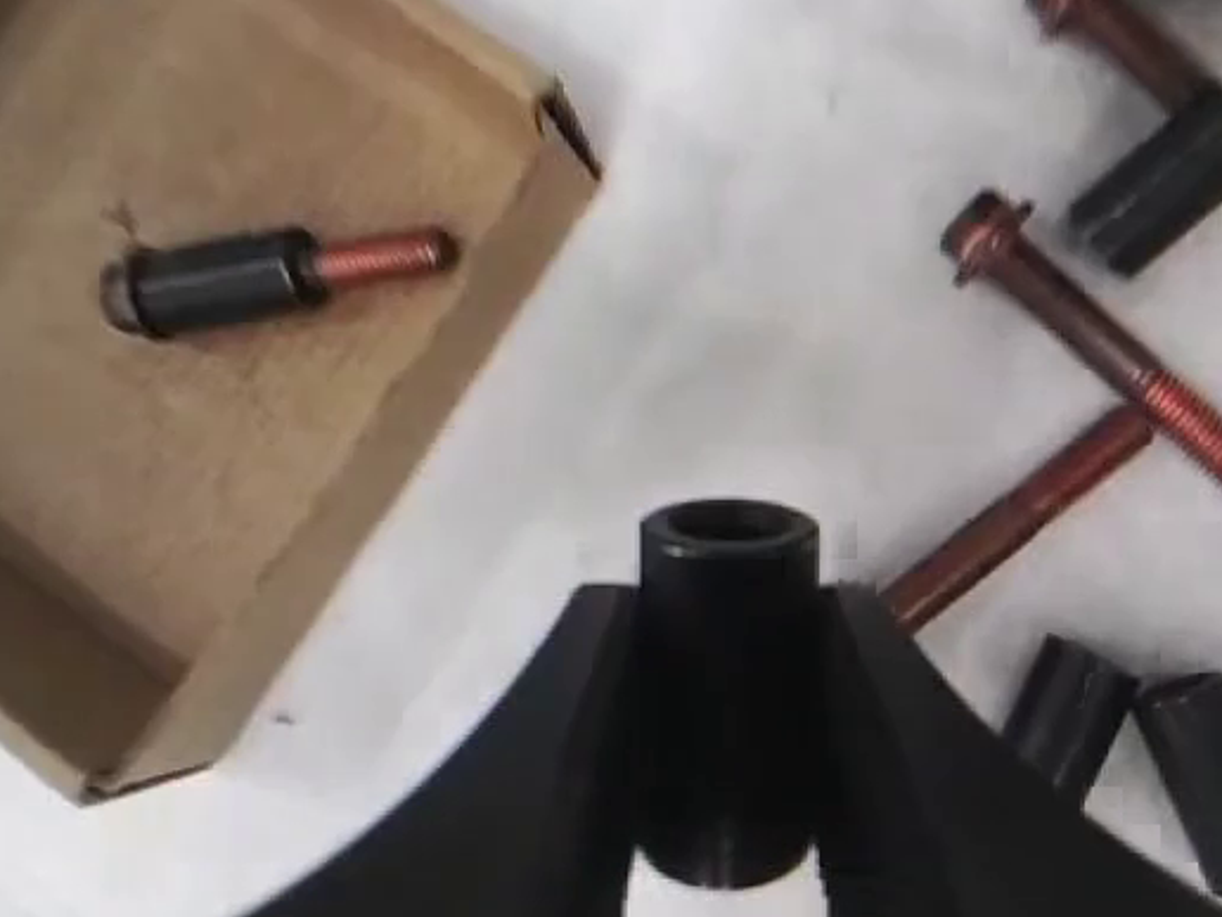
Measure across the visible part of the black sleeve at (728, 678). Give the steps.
Actual size ≈ 3.7 cm
Opposite edges: (722, 502), (737, 890)
Size in the image = sqrt((737 - 722)^2 + (890 - 502)^2) = 388 px
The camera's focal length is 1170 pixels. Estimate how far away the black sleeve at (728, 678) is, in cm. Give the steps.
Distance from the camera = focal length * actual size / size in the image = 1170 * 3.7 / 388 = 11.2 cm
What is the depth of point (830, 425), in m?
0.23
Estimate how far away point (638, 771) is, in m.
0.11
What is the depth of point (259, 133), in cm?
26.2
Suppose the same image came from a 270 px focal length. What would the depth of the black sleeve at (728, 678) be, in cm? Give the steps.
Distance from the camera = focal length * actual size / size in the image = 270 * 3.7 / 388 = 2.6 cm
